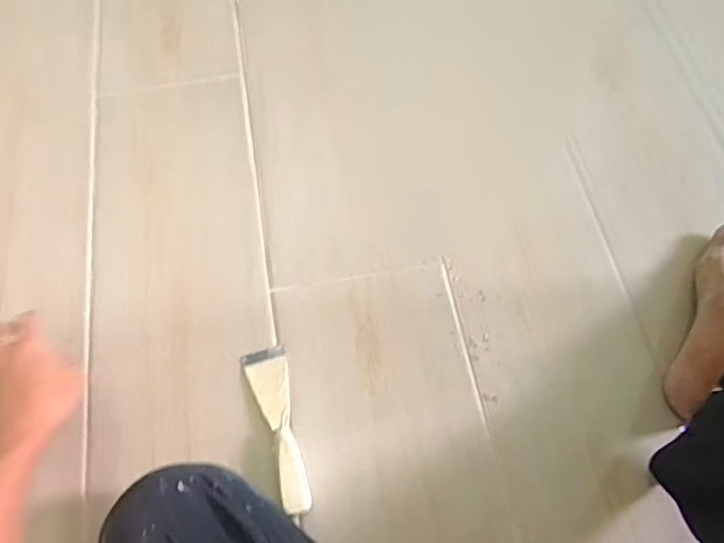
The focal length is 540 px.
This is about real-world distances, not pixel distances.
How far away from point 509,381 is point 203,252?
370 millimetres

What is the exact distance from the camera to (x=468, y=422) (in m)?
0.553

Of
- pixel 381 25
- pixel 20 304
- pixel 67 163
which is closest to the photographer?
pixel 20 304

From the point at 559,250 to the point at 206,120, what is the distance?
0.475 m

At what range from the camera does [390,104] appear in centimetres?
72.4

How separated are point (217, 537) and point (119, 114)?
1.783ft

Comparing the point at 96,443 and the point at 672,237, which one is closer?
the point at 96,443

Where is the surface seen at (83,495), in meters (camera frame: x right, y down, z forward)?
(-0.272, 0.219, 0.525)

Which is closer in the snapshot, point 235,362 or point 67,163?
point 235,362

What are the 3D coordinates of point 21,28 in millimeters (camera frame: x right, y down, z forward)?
(-492, -352, 777)

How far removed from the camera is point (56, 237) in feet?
2.098

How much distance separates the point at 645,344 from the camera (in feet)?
1.926

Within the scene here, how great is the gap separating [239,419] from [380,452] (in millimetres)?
147

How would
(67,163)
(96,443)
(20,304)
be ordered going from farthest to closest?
(67,163)
(20,304)
(96,443)

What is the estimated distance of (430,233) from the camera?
0.640 meters

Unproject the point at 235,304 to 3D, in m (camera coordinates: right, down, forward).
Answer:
(-0.140, 0.037, 0.598)

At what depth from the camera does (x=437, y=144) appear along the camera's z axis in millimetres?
701

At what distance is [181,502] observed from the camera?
410mm

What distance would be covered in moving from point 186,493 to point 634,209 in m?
0.580

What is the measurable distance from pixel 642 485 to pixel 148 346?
20.66 inches

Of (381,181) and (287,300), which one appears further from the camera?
(381,181)

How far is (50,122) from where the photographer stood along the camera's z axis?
2.318 feet

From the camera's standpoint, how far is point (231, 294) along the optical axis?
1.977 ft
